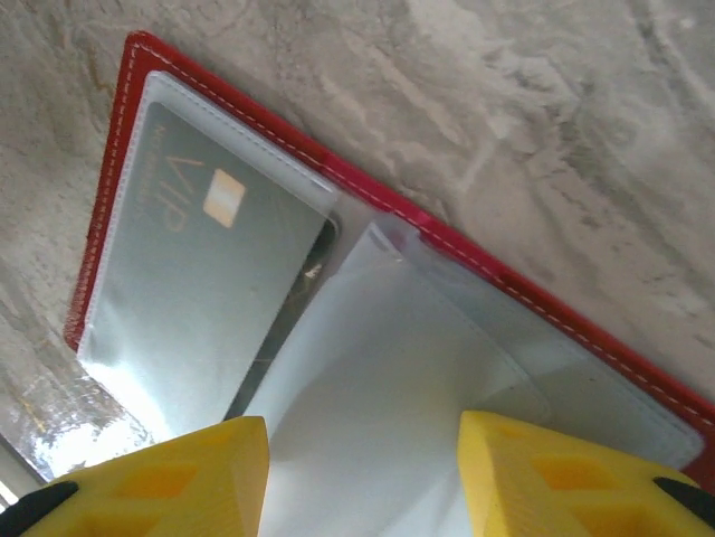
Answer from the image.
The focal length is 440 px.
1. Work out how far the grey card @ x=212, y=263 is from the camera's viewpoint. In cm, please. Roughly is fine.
I'd say 12 cm.
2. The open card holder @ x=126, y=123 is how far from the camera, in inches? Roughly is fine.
Somewhere near 5 in.
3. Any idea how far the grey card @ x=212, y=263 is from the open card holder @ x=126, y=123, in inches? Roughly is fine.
It's about 2 in.
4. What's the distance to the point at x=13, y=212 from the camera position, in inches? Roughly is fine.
Its depth is about 6 in.
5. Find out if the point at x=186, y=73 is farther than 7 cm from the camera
yes
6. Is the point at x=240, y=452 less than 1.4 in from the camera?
no
